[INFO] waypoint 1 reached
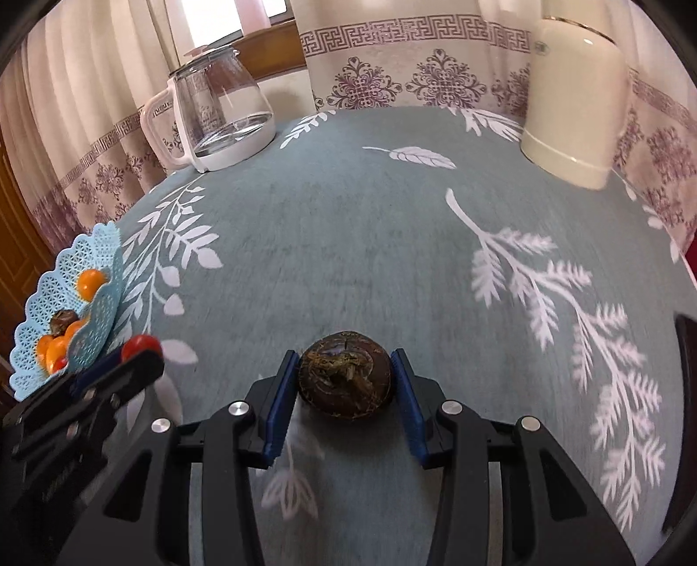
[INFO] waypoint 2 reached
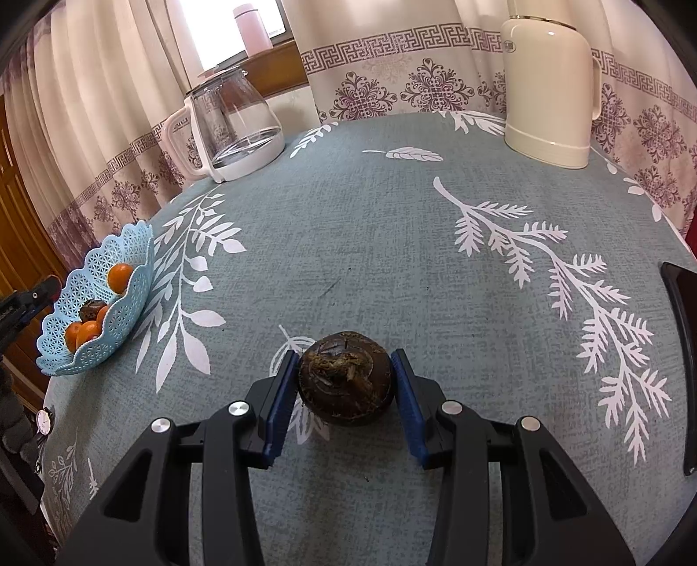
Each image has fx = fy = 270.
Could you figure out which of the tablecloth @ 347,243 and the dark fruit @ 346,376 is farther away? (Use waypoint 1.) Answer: The tablecloth.
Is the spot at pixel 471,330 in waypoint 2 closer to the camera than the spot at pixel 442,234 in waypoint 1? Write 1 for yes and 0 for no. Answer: 1
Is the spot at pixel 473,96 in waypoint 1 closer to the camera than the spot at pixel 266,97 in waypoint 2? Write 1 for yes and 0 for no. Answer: 1
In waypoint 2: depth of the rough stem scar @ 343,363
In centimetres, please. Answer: About 10.0 centimetres.
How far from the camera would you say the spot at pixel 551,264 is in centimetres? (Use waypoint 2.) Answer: About 14.1 centimetres.
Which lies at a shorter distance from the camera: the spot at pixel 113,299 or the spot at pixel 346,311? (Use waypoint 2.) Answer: The spot at pixel 346,311.
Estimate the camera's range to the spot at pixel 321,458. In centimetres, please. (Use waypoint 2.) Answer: About 10.5 centimetres.
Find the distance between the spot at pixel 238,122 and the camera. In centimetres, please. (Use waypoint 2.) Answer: About 37.4 centimetres.
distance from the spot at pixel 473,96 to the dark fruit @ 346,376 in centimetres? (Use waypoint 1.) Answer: About 49.8 centimetres.
